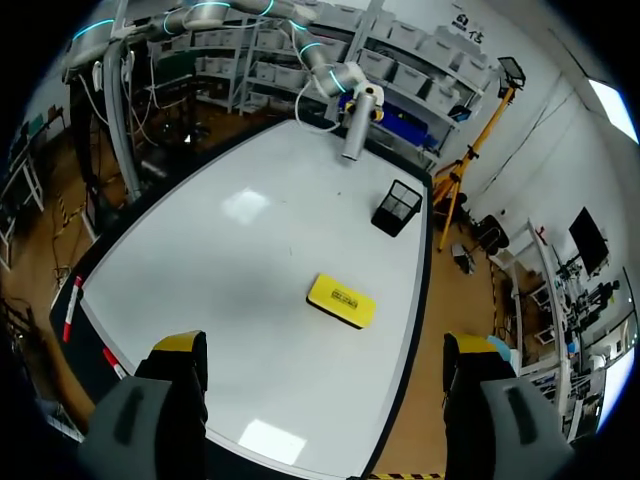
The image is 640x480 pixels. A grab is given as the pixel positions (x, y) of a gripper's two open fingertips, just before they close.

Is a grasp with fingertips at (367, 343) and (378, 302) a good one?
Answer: No

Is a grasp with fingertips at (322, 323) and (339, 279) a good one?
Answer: Yes

